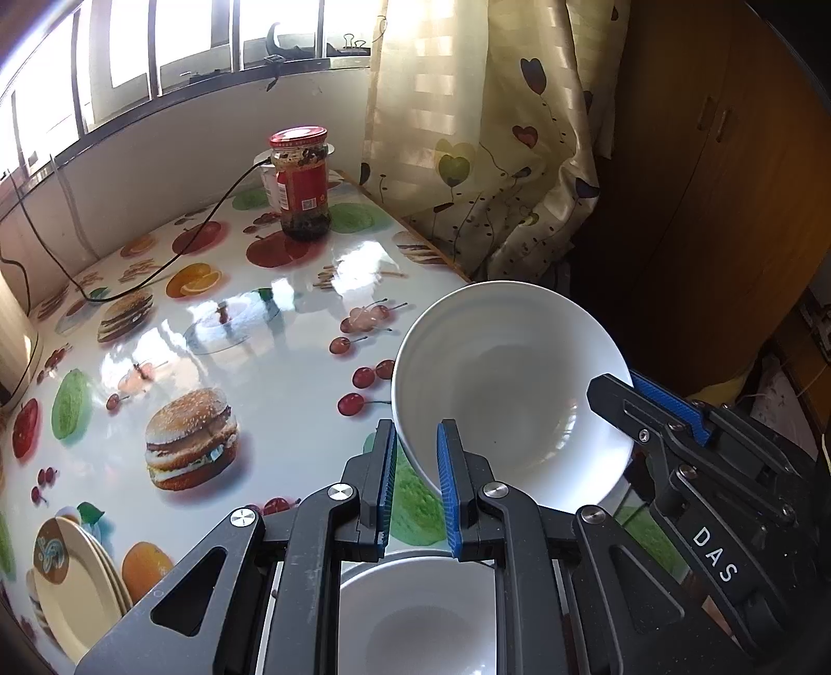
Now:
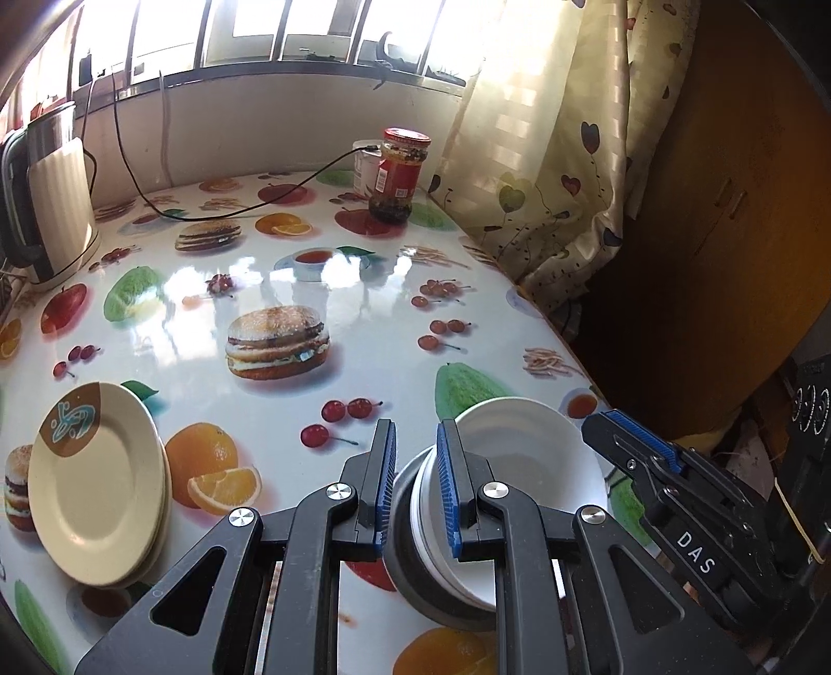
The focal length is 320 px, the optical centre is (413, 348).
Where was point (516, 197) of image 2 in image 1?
[459, 166]
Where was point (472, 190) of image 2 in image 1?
[407, 170]
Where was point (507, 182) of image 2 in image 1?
[444, 151]
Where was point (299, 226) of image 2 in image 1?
[208, 276]
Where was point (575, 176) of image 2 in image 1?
[529, 125]
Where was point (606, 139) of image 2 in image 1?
[553, 74]
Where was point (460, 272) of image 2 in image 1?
[393, 286]
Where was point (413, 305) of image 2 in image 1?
[331, 353]
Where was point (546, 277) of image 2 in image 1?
[516, 250]
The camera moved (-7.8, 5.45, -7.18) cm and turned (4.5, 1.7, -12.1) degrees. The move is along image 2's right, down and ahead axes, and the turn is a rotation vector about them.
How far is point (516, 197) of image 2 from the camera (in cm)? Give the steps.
In image 1: (459, 166)
Lens distortion: too large to triangulate
Depth: about 50.2 cm
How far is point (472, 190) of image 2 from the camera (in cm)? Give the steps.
In image 1: (407, 170)
Lens distortion: too large to triangulate
Depth: about 54.0 cm
